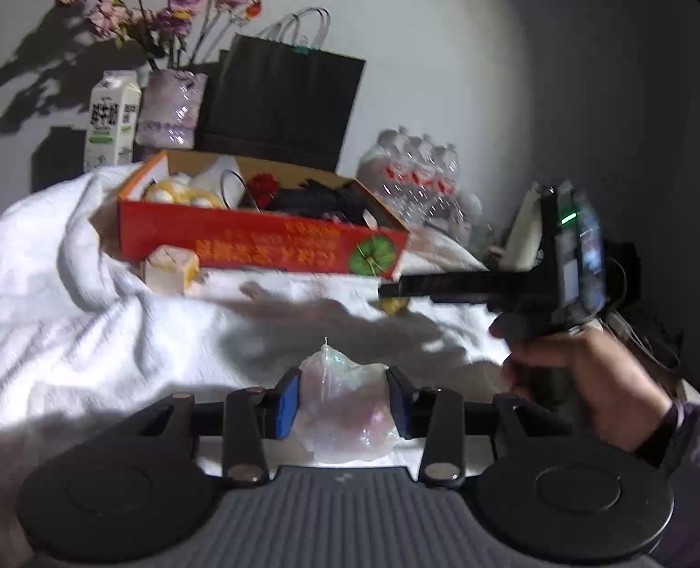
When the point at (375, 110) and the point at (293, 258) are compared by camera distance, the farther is the point at (375, 110).
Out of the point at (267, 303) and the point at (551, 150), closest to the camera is the point at (267, 303).
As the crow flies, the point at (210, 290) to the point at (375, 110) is 22.1 inches.
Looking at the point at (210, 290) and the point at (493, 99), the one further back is the point at (493, 99).
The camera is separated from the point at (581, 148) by 31.8 inches.
